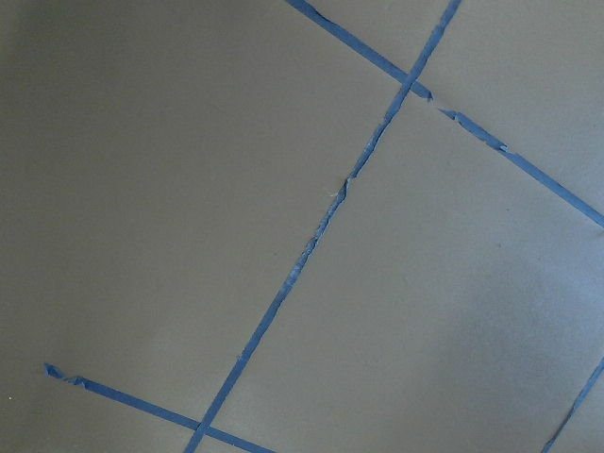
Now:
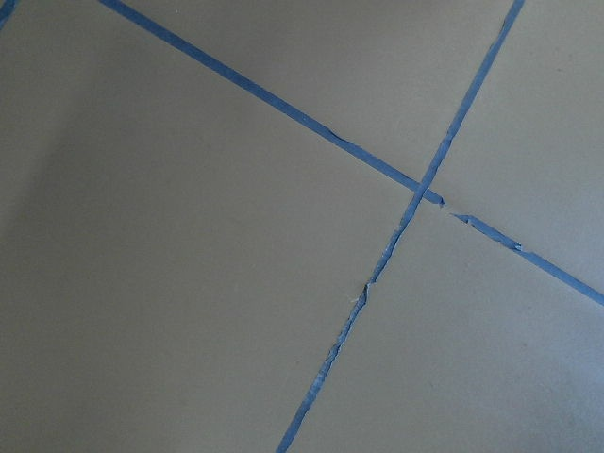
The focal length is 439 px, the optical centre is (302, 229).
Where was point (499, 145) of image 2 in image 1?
[495, 37]
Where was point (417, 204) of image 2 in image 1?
[404, 97]
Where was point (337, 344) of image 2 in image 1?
[314, 238]
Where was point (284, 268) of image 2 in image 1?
[263, 159]
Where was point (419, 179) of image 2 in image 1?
[408, 70]
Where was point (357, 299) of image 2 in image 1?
[336, 194]
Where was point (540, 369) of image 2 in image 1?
[511, 269]
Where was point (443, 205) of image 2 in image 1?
[430, 99]
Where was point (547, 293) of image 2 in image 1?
[527, 196]
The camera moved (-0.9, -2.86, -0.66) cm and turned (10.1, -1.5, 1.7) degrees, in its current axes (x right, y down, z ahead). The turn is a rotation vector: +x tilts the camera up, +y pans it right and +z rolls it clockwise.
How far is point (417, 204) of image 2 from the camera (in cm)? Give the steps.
In image 1: (404, 97)
Lens distortion: small
Without the rotation = (404, 97) rotated by (-10.1, 1.5, -1.7) degrees = (410, 174)
Parallax in y = 174 - 204 = -30 px
Pixels from centre = 174 - 229 = -55 px
Depth = (focal length * move down - pixels from centre * move ahead) / parallax = (439 * (-2.86) - (-55) * (-0.66)) / (-30) = (-1255.54 - 36.3) / (-30) = -1291.84 / (-30) = 43.1 cm
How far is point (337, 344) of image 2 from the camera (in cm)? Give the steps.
In image 1: (314, 238)
Lens distortion: small
Without the rotation = (314, 238) rotated by (-10.1, 1.5, -1.7) degrees = (327, 316)
Parallax in y = 316 - 344 = -28 px
Pixels from centre = 316 - 229 = 87 px
Depth = (focal length * move down - pixels from centre * move ahead) / parallax = (439 * (-2.86) - 87 * (-0.66)) / (-28) = (-1255.54 - (-57.42)) / (-28) = -1198.12 / (-28) = 42.8 cm
